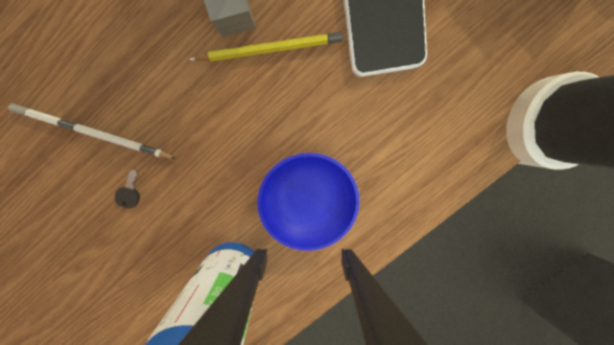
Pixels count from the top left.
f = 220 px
Quick one: depth of the pencil at 271,47? Report lengths in centimeters.
about 19.3 centimeters
Tell me the distance from the camera to pixel 106,80. Report lengths in centimeters.
about 19.8 centimeters
What's the range from the camera to the key at 128,193? Report lengths in centimeters.
about 21.5 centimeters
